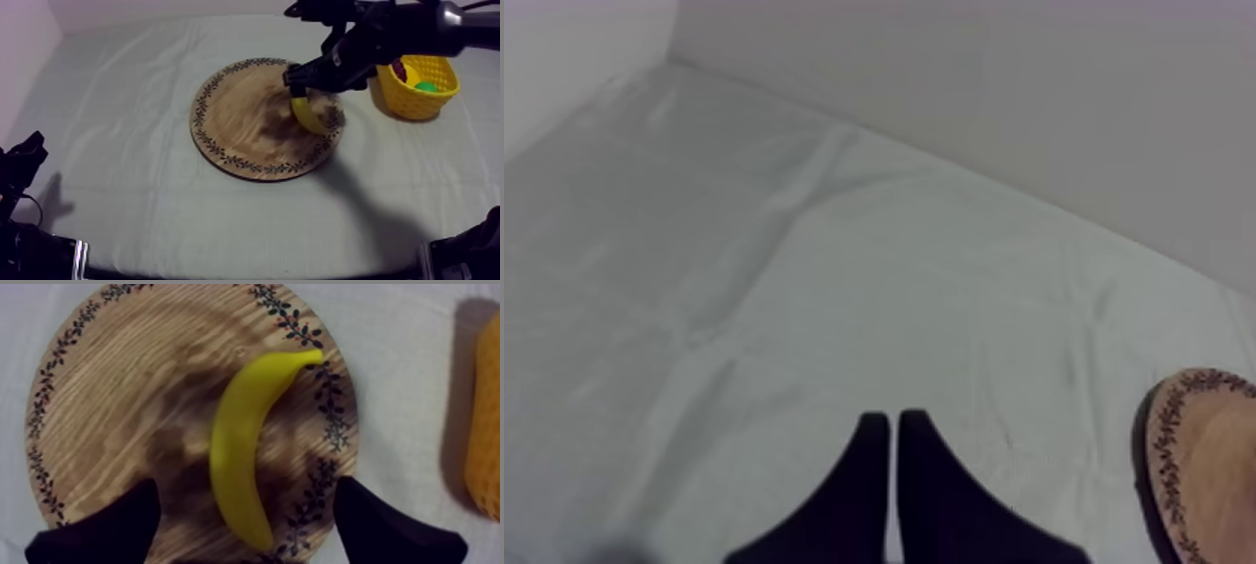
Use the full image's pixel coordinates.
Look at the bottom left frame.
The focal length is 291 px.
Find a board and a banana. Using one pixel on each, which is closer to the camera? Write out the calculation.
Board: at (119, 396), depth ≈ 22.1 cm
Banana: at (239, 451), depth ≈ 18.4 cm
Compare the depths: 18.4 < 22.1
Closer to the camera: banana
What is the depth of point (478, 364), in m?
0.208
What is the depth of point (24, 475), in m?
0.222
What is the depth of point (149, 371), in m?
0.223
